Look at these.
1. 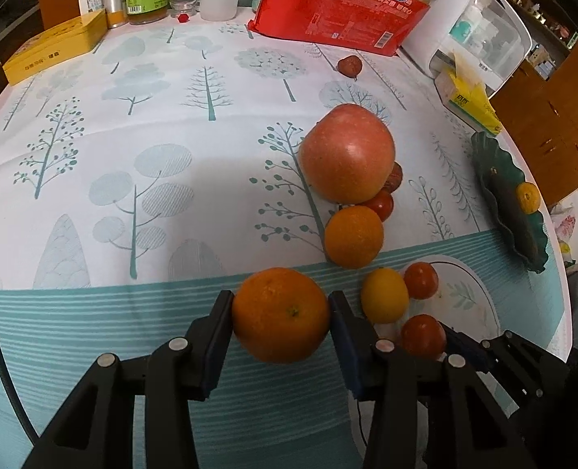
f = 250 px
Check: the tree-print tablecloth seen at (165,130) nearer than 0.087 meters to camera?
no

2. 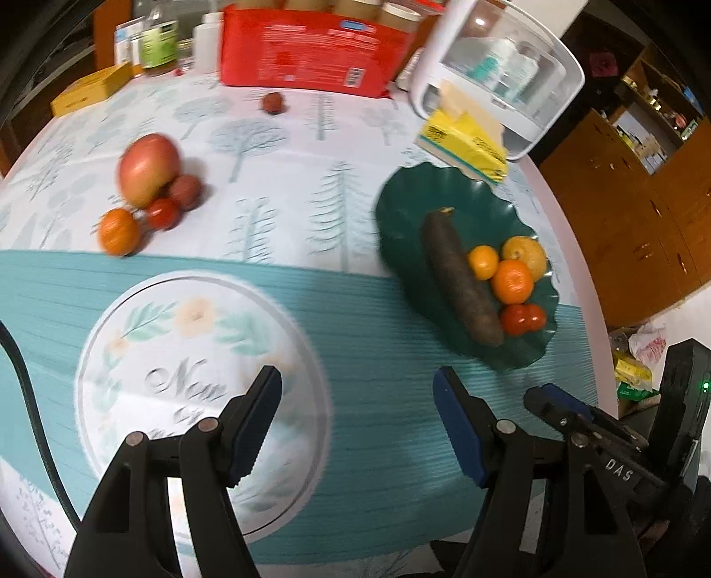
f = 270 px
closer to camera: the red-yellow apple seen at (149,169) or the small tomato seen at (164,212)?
the red-yellow apple

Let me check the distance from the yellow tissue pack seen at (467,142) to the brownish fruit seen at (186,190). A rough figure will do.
about 0.34 meters

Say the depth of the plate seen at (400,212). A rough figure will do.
about 0.25 meters

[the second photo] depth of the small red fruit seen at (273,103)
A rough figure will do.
about 0.27 meters

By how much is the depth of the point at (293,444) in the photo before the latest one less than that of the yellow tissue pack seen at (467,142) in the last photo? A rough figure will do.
0.19 meters

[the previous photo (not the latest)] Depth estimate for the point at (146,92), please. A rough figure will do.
about 0.19 meters

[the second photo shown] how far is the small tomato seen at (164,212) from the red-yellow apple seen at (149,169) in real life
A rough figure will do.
about 0.04 meters

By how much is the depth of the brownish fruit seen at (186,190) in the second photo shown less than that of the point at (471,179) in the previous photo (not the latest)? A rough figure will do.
0.09 meters

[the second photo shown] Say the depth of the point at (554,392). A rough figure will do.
about 0.18 meters

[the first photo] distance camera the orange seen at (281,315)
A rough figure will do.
about 0.10 meters

